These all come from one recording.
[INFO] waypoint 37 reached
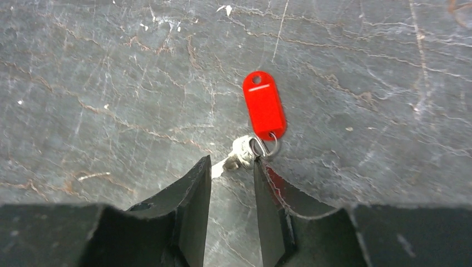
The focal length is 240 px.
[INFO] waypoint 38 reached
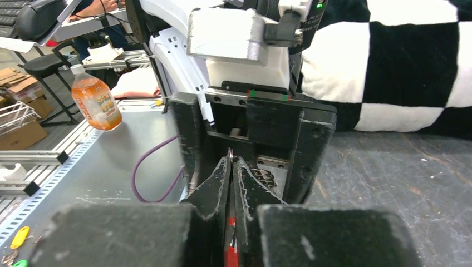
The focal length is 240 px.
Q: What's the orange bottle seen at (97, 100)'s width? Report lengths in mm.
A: 101
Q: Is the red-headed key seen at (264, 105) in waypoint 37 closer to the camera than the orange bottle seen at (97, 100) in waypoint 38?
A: Yes.
